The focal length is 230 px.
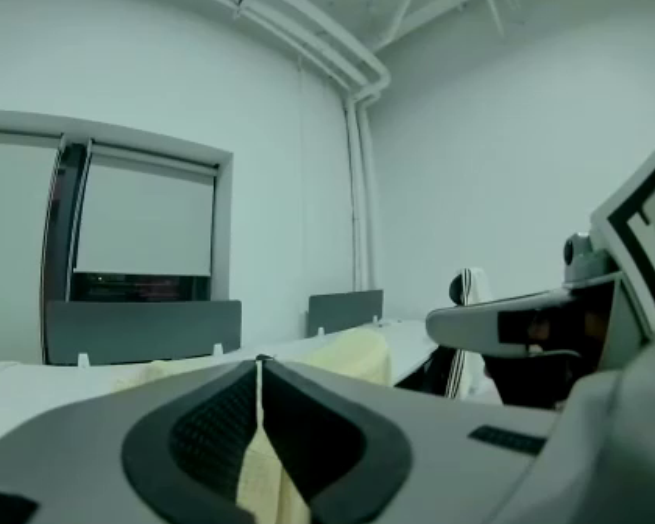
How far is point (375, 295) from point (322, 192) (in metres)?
0.834

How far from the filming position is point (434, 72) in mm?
1686

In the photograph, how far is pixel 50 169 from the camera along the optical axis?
513 millimetres

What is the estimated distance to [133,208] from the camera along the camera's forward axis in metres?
0.849

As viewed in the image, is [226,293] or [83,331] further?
[226,293]

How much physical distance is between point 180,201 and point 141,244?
0.305 m

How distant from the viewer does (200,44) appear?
3.020 ft

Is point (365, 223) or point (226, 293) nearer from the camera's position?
point (226, 293)

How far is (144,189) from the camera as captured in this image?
0.887 metres

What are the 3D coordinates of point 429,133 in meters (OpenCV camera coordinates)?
(0.864, -1.000, 1.762)

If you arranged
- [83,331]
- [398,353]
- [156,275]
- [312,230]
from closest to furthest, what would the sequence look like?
[83,331] → [156,275] → [398,353] → [312,230]

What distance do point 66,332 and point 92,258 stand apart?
0.390 meters

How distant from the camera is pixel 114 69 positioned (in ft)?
1.950

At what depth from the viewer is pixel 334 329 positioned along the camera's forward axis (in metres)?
1.490

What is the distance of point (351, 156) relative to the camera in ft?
6.257

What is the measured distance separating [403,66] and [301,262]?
2.071 metres

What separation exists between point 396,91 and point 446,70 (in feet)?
1.557

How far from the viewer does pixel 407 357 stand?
109.5 cm

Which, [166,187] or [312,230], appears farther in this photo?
[312,230]

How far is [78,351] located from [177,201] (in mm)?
839

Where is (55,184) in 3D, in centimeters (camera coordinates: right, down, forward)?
(-116.3, -33.5, 55.7)

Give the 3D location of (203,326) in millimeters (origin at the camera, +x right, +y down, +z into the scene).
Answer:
(-507, 285, 881)

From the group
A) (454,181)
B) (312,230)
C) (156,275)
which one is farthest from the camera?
(454,181)
